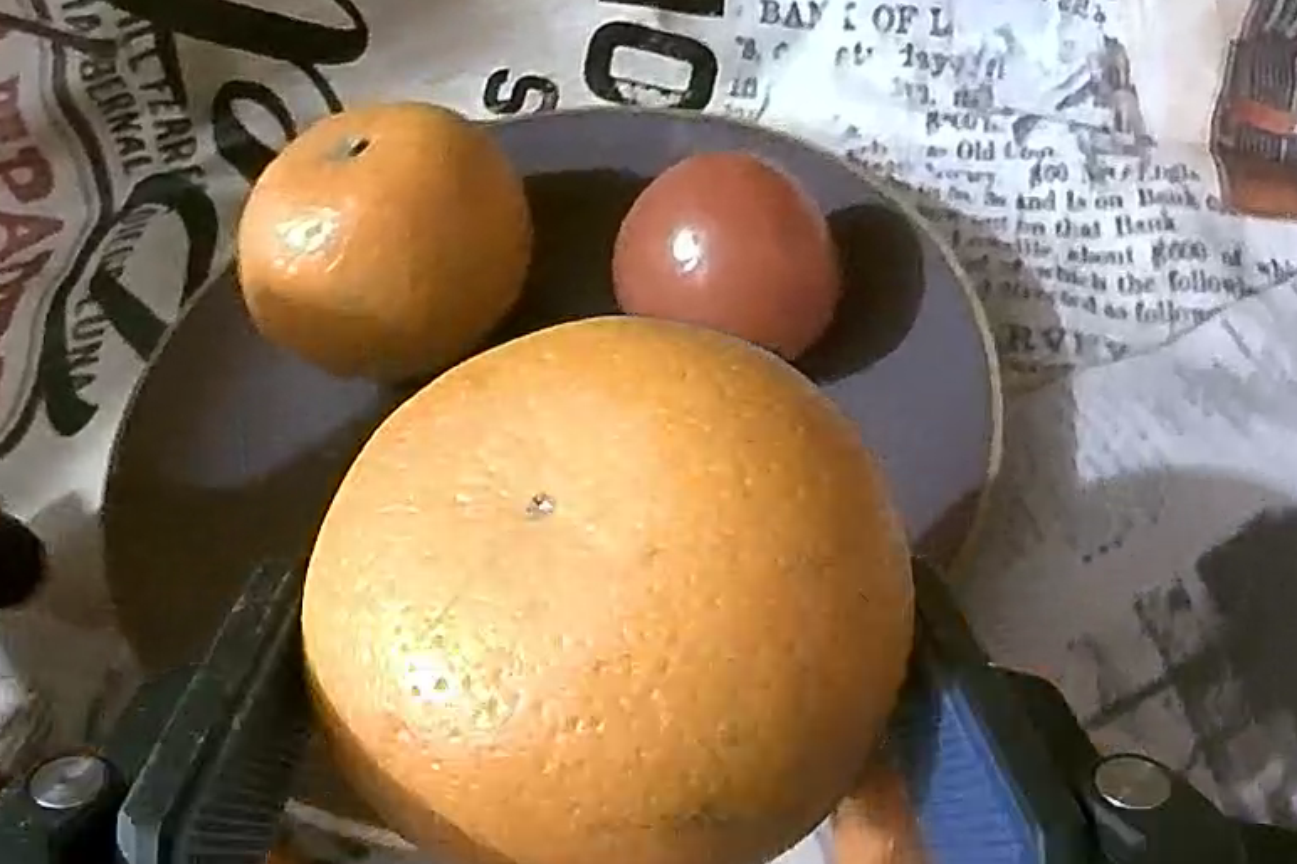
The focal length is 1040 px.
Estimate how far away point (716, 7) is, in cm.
32.0
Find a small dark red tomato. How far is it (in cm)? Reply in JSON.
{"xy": [726, 246], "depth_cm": 20.2}
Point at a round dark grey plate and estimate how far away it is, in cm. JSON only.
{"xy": [232, 442], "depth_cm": 23.5}
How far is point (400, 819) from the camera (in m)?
0.088
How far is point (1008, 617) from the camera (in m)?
0.180
